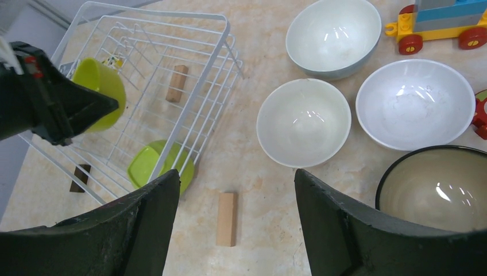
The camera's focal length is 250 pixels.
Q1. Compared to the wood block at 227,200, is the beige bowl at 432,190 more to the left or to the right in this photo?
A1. right

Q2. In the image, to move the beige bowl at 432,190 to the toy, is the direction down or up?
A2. up

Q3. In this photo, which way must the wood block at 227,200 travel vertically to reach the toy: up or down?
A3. up

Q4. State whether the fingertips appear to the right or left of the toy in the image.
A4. left

